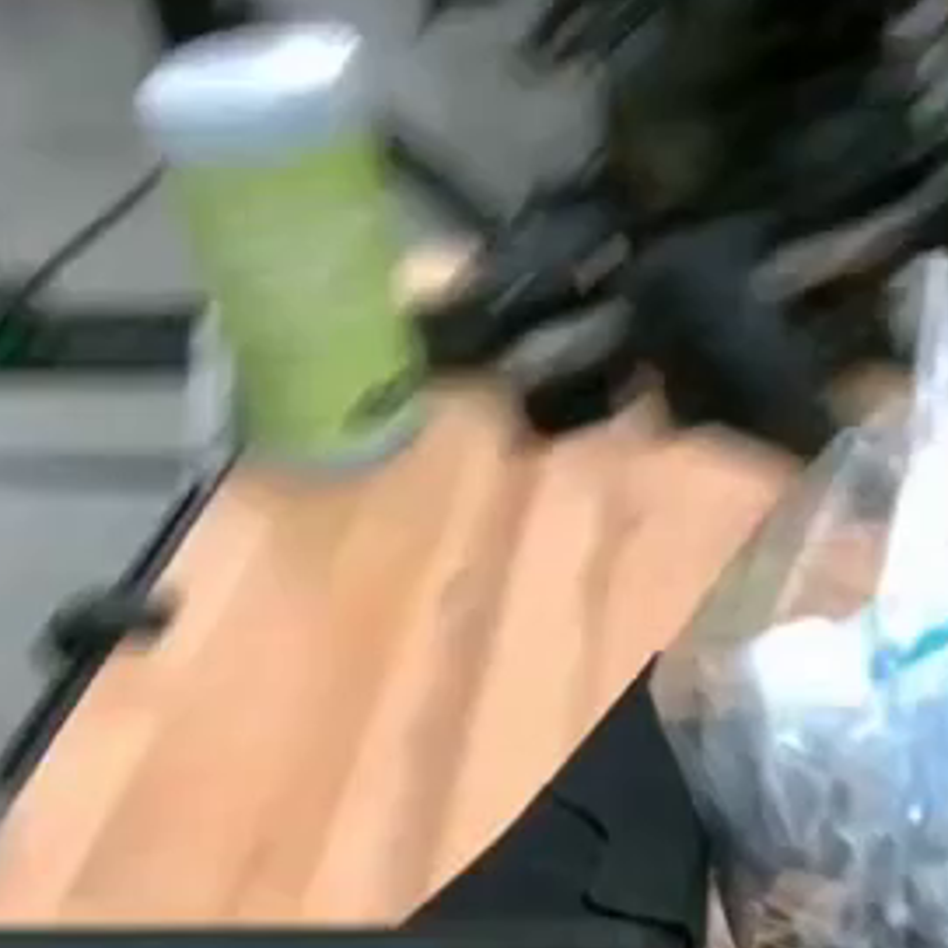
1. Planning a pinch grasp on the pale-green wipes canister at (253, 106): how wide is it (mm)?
101 millimeters
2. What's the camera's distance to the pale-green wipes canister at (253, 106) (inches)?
20.2 inches
